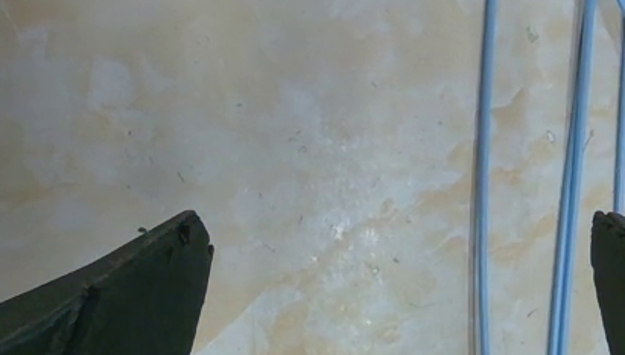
Question: Find the distance between the surface at column 402, row 345 and the camera. In mm, please. Answer in JSON.
Answer: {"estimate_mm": 268}

Question: Estimate depth: the surface at column 364, row 87. In mm, please. Answer in JSON.
Answer: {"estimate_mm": 252}

Question: How far back from the lens is the surface at column 161, row 258, in mm? Answer in JSON.
Answer: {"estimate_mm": 125}

Question: What's the camera depth reading for the surface at column 75, row 212, in mm? Answer in JSON.
Answer: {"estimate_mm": 221}

